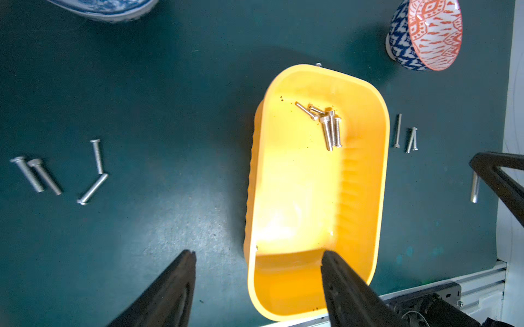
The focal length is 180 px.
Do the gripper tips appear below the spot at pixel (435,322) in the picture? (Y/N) N.
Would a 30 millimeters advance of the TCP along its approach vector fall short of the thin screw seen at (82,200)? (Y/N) Y.
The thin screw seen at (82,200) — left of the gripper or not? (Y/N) Y.
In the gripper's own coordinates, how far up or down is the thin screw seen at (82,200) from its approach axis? Down by 26 millimeters.
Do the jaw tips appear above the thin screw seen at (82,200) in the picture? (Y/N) N.
